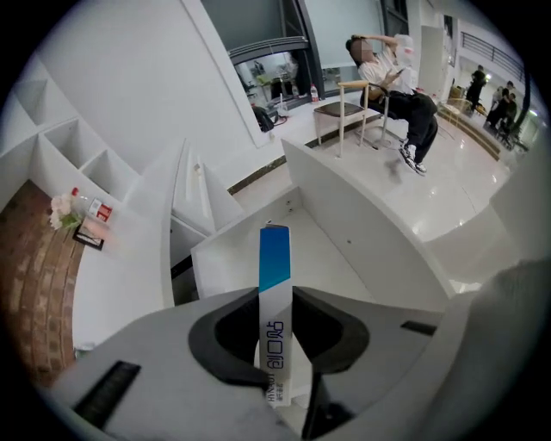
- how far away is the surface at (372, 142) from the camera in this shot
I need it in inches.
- 44.2 in.
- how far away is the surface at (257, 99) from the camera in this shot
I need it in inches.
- 41.4 in.
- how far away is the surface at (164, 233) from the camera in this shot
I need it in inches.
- 6.5 in.
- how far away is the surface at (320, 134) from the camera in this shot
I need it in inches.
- 49.0 in.
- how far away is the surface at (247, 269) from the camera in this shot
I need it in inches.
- 12.5 in.
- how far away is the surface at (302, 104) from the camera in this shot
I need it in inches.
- 47.3 in.
